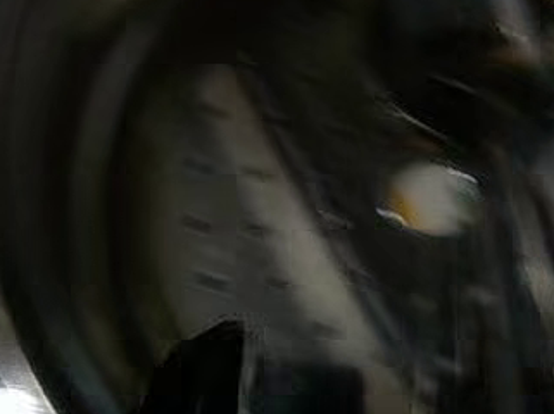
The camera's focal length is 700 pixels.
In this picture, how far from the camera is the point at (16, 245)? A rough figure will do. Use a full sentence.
Relative to the camera, the point at (16, 245) sits at a depth of 6in.
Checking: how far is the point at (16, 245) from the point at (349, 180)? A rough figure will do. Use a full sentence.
The 3D distance between the point at (16, 245) and the point at (349, 180) comes to 3in.
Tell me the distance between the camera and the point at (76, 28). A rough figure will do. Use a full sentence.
The point at (76, 28) sits 6in from the camera.
